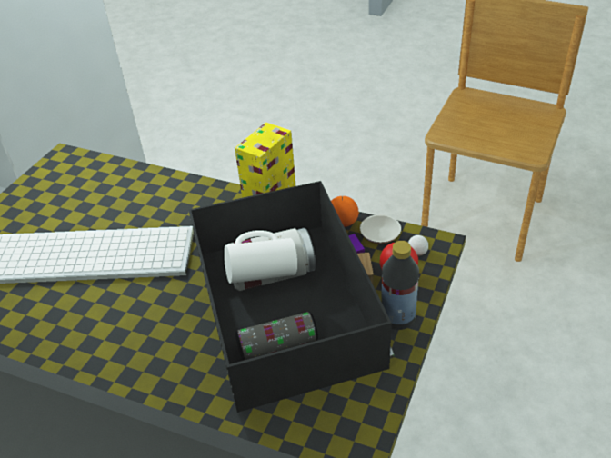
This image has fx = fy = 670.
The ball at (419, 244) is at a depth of 1.29 meters.
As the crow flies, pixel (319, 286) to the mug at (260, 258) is 0.17 meters.
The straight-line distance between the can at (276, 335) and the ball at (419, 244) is 0.35 meters.
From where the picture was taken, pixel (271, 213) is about 1.33 meters away.
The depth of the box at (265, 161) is 1.30 meters.
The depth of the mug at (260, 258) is 1.15 meters.
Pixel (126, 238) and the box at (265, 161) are 0.33 meters apart.
